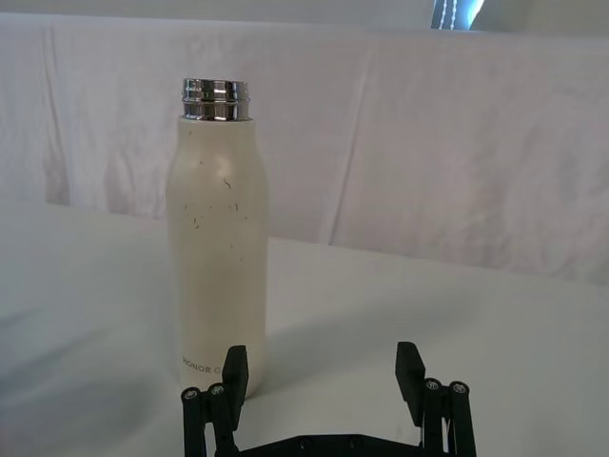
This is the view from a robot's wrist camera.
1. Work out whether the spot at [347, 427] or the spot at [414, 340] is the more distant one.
The spot at [414, 340]
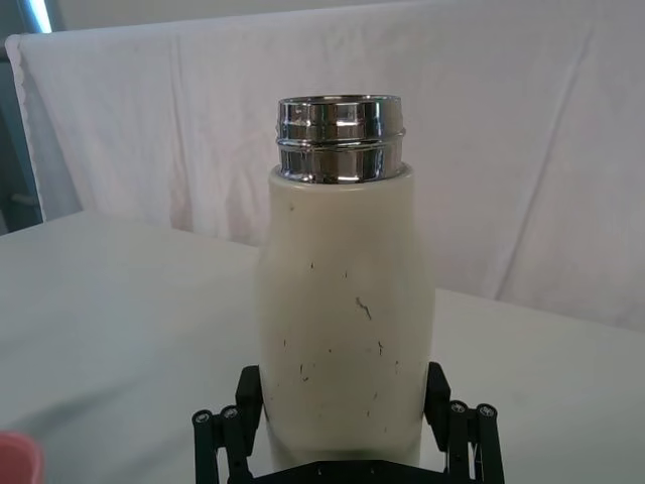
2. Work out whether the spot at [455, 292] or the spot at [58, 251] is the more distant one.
The spot at [58, 251]
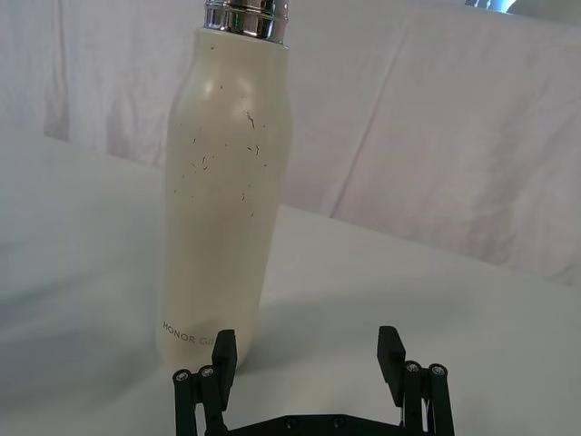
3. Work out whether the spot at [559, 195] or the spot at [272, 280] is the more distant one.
The spot at [559, 195]
